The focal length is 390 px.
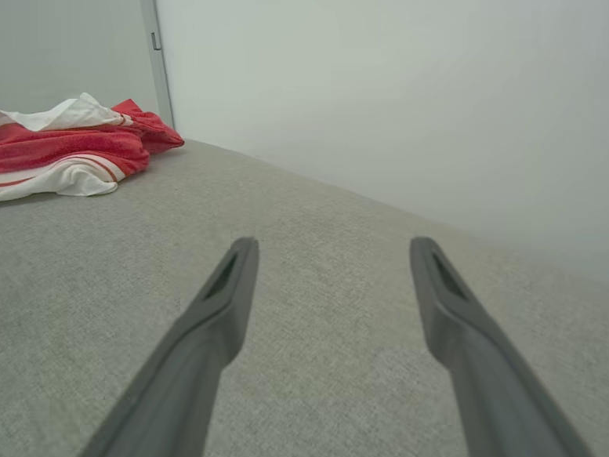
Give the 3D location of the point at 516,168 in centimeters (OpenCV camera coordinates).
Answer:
(27.1, -7.8, 46.9)

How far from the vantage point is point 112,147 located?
0.409 m

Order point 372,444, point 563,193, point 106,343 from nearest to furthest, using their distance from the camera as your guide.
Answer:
point 372,444 → point 106,343 → point 563,193

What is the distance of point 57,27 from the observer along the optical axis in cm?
72.1

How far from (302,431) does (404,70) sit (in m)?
0.490

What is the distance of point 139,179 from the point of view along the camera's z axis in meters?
0.423

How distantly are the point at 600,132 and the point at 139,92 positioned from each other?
0.872m

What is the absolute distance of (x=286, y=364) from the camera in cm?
20.5

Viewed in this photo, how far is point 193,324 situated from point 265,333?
150 millimetres

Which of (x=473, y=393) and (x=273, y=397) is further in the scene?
(x=273, y=397)

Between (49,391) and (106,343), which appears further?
(106,343)

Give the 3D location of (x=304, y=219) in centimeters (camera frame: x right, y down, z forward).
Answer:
(0.0, -0.8, 35.2)

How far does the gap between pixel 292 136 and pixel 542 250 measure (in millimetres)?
452

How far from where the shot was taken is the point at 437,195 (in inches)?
21.83

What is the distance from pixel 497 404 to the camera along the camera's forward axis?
0.062m

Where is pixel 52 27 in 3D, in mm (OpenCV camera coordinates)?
(-466, -372, 713)

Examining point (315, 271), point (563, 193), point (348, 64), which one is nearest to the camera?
point (315, 271)

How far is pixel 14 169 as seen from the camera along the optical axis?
373mm

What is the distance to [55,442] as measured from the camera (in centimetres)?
17.2

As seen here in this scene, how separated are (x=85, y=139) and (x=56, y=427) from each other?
0.301m

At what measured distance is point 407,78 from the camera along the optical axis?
525mm

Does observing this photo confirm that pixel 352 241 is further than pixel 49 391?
Yes

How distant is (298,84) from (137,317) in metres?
0.528
